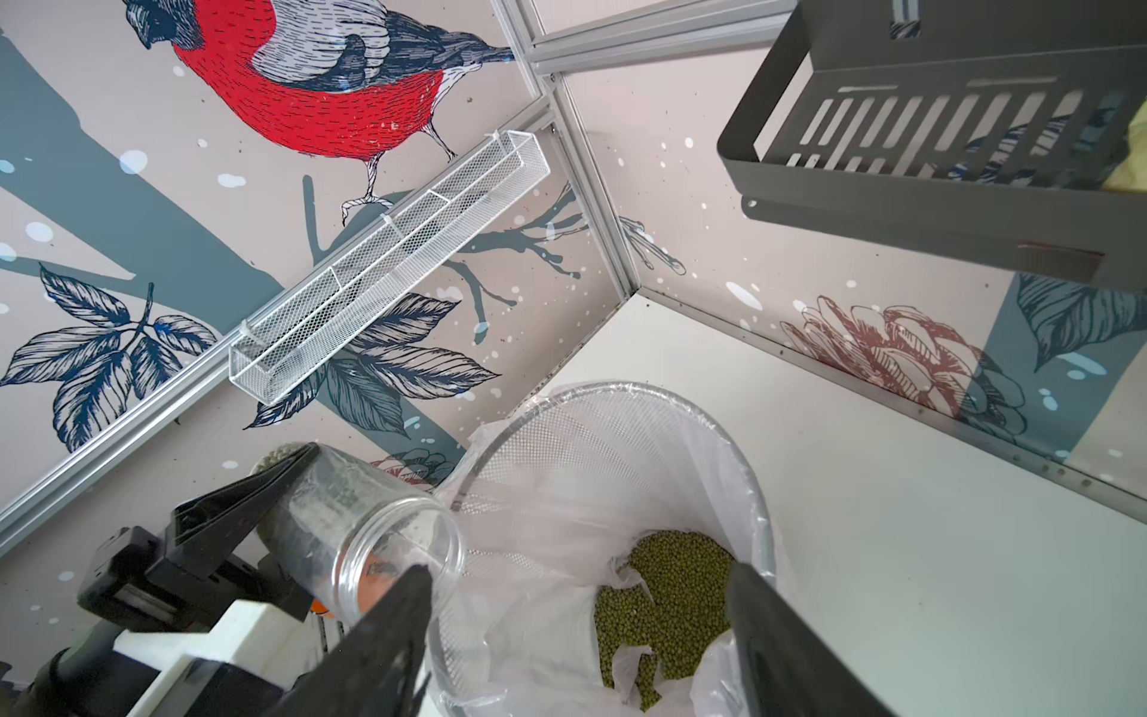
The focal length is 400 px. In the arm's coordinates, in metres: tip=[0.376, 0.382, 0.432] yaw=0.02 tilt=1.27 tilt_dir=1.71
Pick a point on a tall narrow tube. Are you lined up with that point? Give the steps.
Tall narrow tube: pixel (366, 529)
Going straight down, the gripper lands at: (693, 692)
Offset right in the image ≈ -0.140 m
Offset up in the image ≈ 0.056 m
Image right, in the arm's axes = (cos(yaw), sin(yaw)) = (cos(0.02), sin(0.02)) = (1.000, 0.020)
Image up, in the arm's axes = (-sin(yaw), cos(yaw)) = (-0.020, 1.000)
Move = offset right × image right + offset up × image up = -0.140 × (1.000, 0.020) + 0.056 × (-0.020, 1.000) = (-0.141, 0.053) m
Target = tip + move = (0.376, 0.382) + (-0.141, 0.053) = (0.235, 0.435) m
Length of the move = √((-0.141)² + 0.053²) = 0.151 m
Lined up (within 0.02 m)? 0.151 ≥ 0.02, so no
